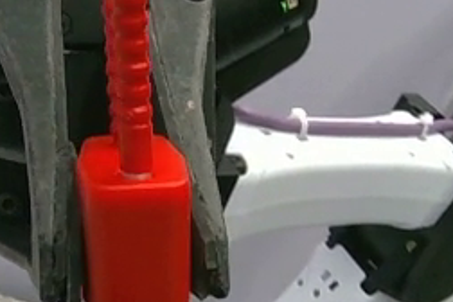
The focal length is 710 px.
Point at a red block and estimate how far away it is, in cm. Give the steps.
Position in the image: (137, 218)
Opposite edges: (85, 244), (189, 244)
Size in the image = 189 - 85 = 104 px
Actual size: about 1.7 cm
Distance = focal length * actual size / size in the image = 710 * 1.7 / 104 = 11.6 cm
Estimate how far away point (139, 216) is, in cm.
11.3
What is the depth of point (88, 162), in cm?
12.1
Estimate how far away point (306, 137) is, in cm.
38.8
